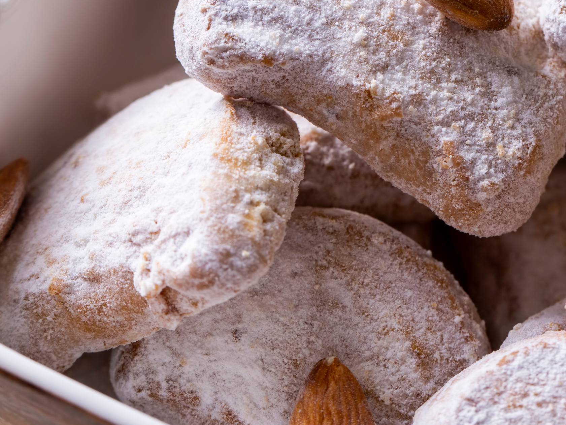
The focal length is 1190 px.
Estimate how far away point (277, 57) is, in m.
0.172
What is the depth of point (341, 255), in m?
0.189
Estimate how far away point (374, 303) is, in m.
0.186
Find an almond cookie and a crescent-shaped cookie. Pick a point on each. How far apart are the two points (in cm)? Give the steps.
Almond cookie: at (383, 43), depth ≈ 17.4 cm
Crescent-shaped cookie: at (304, 328), depth ≈ 18.5 cm
Gap in the image plane ≈ 4.5 cm
Depth gap = 18.5 − 17.4 = 1.1 cm
Straight-line distance = √(gap in the image plane² + depth gap²) = √(4.5² + 1.1²) = 4.6 cm
